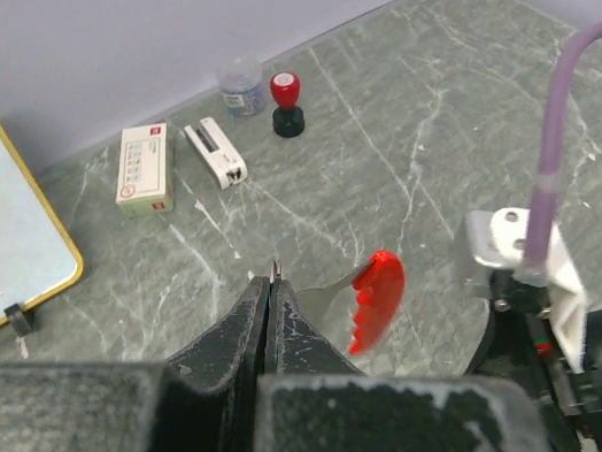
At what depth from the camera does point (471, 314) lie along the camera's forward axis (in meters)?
0.426

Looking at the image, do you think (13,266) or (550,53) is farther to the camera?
(550,53)

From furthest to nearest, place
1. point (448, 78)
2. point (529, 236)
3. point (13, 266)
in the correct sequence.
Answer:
point (448, 78) → point (13, 266) → point (529, 236)

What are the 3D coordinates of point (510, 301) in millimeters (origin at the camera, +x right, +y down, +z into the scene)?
(93, 34, 200)

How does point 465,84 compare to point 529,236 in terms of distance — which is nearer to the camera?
point 529,236

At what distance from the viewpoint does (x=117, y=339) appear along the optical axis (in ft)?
1.411

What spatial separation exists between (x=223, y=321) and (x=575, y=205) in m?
0.503

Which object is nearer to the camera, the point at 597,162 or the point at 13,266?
the point at 13,266

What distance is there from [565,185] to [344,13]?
429 mm

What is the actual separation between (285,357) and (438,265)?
40.2cm

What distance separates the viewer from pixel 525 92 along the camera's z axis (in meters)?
0.597

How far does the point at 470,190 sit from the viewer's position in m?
0.510

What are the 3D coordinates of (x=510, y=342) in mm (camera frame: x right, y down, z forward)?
(126, 70, 270)

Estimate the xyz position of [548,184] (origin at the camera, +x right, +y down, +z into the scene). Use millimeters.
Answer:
(96, -16, 175)

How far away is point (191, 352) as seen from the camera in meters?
0.084

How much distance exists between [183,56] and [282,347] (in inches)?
23.46

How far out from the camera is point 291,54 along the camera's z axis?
675 millimetres

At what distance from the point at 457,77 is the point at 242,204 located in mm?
350

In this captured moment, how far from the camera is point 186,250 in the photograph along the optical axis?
48.5cm

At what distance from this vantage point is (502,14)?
0.701 meters

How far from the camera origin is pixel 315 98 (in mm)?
614

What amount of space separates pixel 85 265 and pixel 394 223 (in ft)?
1.109

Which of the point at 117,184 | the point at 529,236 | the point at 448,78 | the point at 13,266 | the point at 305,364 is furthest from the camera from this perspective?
the point at 448,78
